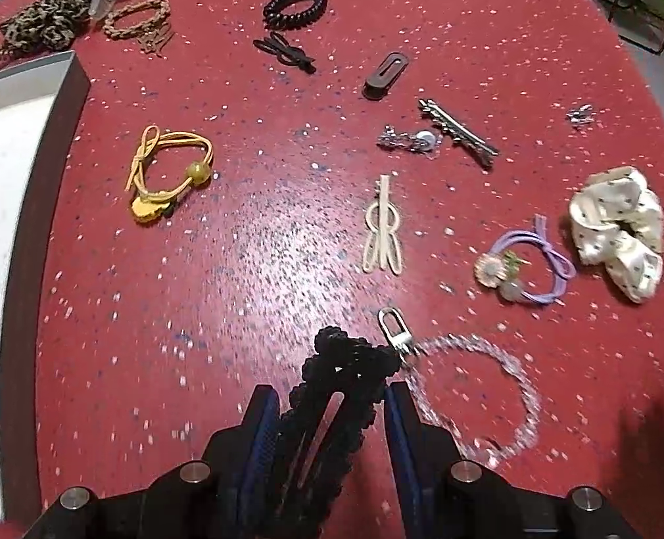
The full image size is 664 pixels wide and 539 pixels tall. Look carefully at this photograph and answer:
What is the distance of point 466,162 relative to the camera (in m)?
0.24

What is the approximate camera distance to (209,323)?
19.4 cm

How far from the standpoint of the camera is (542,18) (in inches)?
12.80

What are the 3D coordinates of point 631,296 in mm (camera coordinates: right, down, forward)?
(196, 15, 214)

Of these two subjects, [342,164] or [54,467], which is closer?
[54,467]

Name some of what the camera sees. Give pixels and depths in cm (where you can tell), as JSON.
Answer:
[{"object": "black scalloped snap clip", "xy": [327, 413]}, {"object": "red speckled tabletop", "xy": [210, 302], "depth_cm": 19.7}]

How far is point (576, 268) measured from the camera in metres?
0.23

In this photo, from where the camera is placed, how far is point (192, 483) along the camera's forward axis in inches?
2.68

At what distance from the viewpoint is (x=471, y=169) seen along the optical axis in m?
0.24

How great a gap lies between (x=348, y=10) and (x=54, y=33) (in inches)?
9.84

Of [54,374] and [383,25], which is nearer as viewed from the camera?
[54,374]

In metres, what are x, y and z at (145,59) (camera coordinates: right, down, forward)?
(-0.137, -0.157, 0.250)

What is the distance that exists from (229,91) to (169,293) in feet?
0.45

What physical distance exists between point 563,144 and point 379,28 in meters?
0.17

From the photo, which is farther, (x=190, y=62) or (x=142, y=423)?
(x=190, y=62)

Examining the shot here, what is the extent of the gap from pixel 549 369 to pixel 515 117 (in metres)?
0.18

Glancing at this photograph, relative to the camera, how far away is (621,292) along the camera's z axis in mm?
225

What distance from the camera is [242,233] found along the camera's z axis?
211 millimetres
